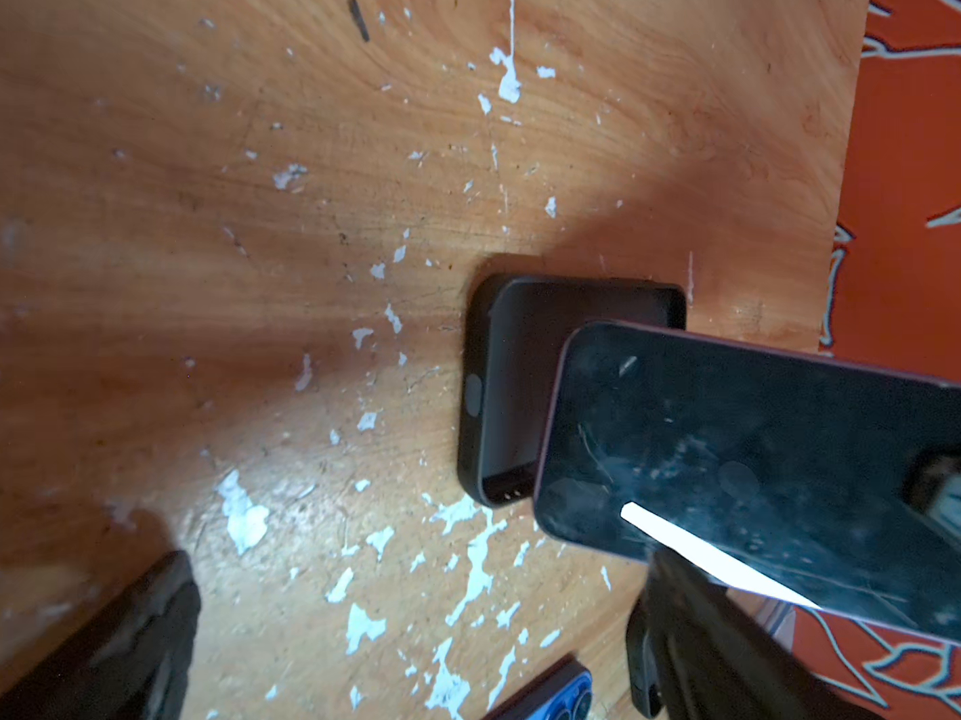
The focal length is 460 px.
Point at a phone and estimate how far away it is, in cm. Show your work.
Pixel: (753, 451)
Opposite edges: (786, 598), (833, 361)
Apparent size = sqrt((833 - 786)^2 + (598 - 361)^2) = 242 px
Actual size: about 7.1 cm
Distance = focal length * actual size / apparent size = 460 * 7.1 / 242 = 13.5 cm
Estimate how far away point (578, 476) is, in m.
0.152
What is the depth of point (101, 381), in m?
0.085
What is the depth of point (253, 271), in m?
0.102
